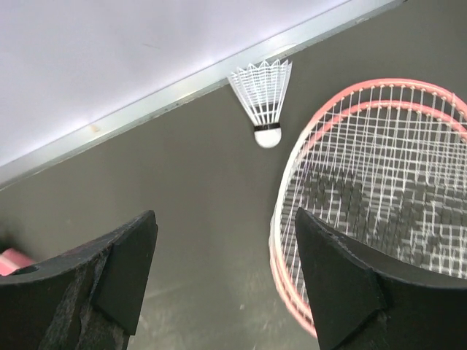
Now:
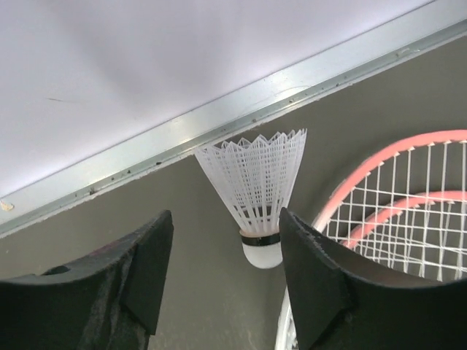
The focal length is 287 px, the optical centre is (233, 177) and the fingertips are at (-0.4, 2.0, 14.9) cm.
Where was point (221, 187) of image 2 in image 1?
[242, 94]
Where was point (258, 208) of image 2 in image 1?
[264, 106]
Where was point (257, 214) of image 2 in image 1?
[263, 110]
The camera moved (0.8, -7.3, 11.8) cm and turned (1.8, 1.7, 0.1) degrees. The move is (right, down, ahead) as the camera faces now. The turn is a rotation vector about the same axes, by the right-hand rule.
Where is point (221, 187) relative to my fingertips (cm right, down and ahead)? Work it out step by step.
Same point in image 1: (242, 94)
Lens distortion: small
Corrected for the turn = (242, 94) rotated by (-1.8, -1.7, -0.1) degrees = (233, 104)
Disparity in y = 104 - 187 = -83 px
Pixels from centre = 104 - 177 = -73 px
Depth = (focal length * move down - pixels from centre * move ahead) / disparity = (287 * (-7.3) - (-73) * 11.8) / (-83) = (-2095.1 - (-861.4)) / (-83) = -1233.7 / (-83) = 14.9 cm
Right of the camera = (x - centre x) * depth / focal length = (221 - 233) * 14.9 / 287 = -0.6 cm
Down from the camera = (y - centre y) * depth / focal length = (187 - 177) * 14.9 / 287 = 0.5 cm
Offset = (right, down, depth) - fingertips = (-0.6, 0.5, 14.9) - (-0.4, 2.0, 14.9) = (-0.2, -1.5, 0.0) cm
Between the fingers? maybe
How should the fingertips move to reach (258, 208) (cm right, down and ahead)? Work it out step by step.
Same point in image 1: (264, 106)
Lens distortion: small
Corrected for the turn = (264, 106) rotated by (-1.8, -1.7, -0.1) degrees = (255, 116)
Disparity in y = 116 - 208 = -92 px
Pixels from centre = 116 - 177 = -61 px
Depth = (focal length * move down - pixels from centre * move ahead) / disparity = (287 * (-7.3) - (-61) * 11.8) / (-92) = (-2095.1 - (-719.8)) / (-92) = -1375.3 / (-92) = 14.9 cm
Right of the camera = (x - centre x) * depth / focal length = (258 - 233) * 14.9 / 287 = 1.3 cm
Down from the camera = (y - centre y) * depth / focal length = (208 - 177) * 14.9 / 287 = 1.6 cm
Offset = (right, down, depth) - fingertips = (1.3, 1.6, 14.9) - (-0.4, 2.0, 14.9) = (1.7, -0.4, 0.0) cm
Between the fingers? yes
